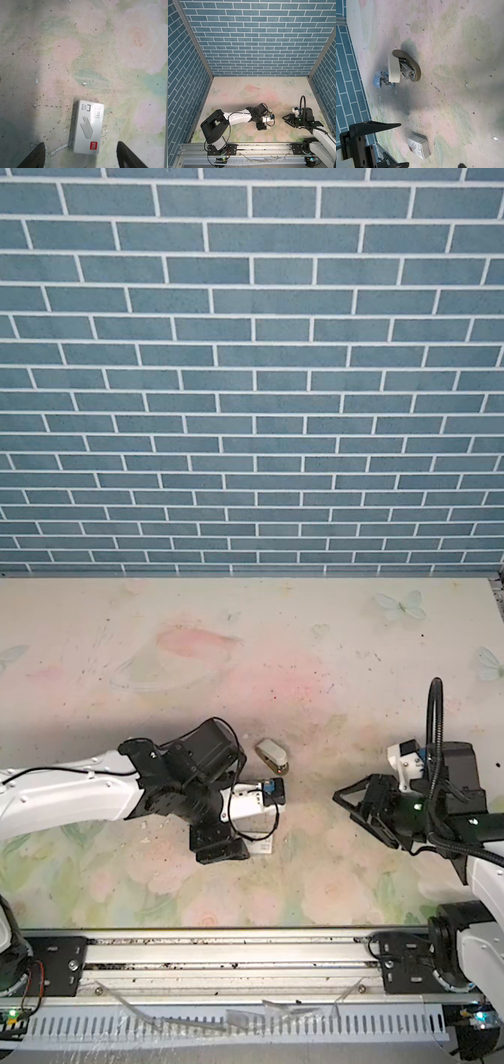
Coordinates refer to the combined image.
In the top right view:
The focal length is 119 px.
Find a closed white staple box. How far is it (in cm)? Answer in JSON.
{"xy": [419, 147], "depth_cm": 22.3}
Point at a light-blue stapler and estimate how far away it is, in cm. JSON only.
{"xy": [377, 81], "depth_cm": 27.5}
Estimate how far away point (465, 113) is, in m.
0.138
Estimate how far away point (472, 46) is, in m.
0.114
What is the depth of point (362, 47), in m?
0.504
